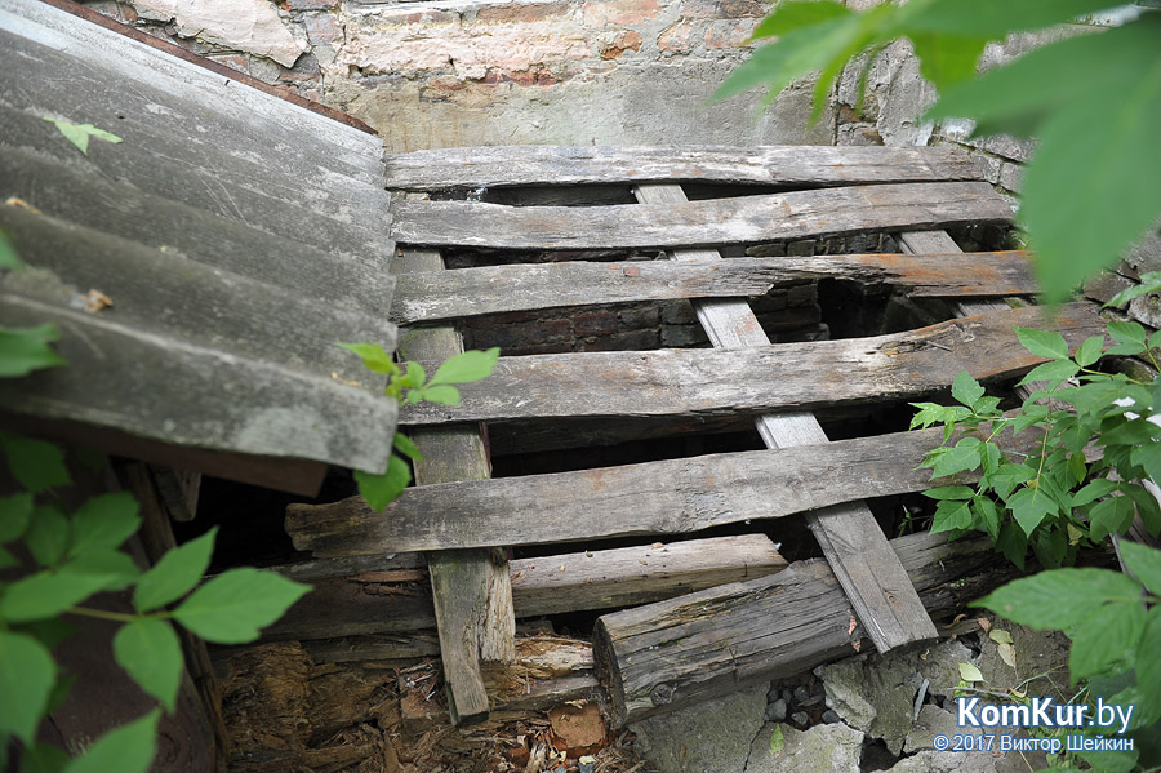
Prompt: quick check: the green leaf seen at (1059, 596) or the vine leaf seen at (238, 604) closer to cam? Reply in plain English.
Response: Looks like the vine leaf.

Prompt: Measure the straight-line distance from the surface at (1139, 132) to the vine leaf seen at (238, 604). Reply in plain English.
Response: Around 57.9 cm.

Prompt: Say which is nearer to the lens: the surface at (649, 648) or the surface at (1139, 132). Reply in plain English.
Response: That's the surface at (1139, 132).

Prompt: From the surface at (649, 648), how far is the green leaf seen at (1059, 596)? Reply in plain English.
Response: Around 39.8 cm.

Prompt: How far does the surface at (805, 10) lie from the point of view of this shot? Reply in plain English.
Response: I'd say 50.2 cm.

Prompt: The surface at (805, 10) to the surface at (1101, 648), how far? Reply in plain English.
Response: Roughly 50.3 cm in a straight line.

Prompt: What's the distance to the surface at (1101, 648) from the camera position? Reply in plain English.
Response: That's 66.5 cm.

